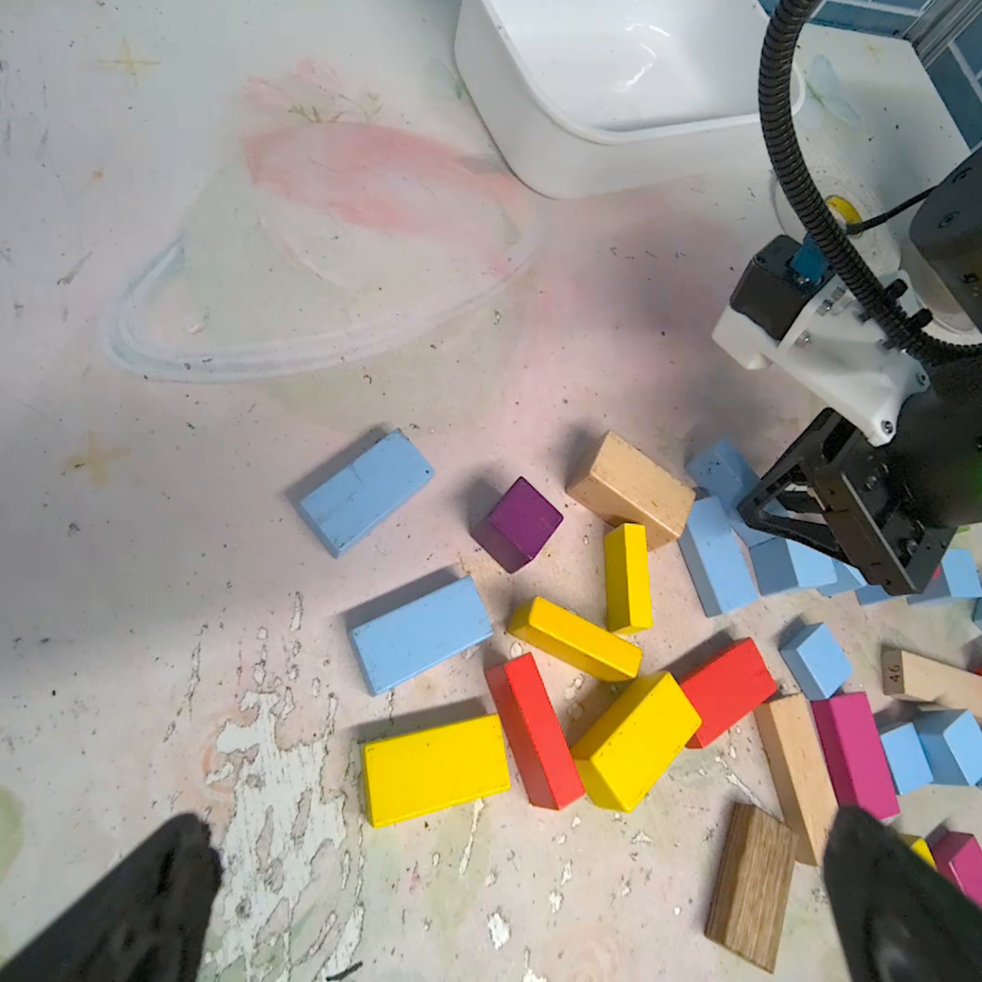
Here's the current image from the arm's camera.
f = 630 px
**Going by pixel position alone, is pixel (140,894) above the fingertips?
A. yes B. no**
B

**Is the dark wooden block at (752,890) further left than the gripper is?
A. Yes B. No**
B

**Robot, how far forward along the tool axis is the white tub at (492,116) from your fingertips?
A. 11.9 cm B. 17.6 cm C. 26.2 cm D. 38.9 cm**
D

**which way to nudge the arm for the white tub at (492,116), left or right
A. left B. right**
A

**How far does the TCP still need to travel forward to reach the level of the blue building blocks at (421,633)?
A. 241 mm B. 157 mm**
B

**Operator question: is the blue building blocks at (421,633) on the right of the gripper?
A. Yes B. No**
B

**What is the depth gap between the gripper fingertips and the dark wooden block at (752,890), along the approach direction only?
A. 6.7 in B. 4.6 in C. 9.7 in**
B

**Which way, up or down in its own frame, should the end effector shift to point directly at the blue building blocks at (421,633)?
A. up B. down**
B

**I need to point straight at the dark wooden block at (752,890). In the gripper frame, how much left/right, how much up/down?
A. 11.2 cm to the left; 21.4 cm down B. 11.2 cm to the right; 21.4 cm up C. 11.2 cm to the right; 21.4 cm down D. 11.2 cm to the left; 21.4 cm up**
C

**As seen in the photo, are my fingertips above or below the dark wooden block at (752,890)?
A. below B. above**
B

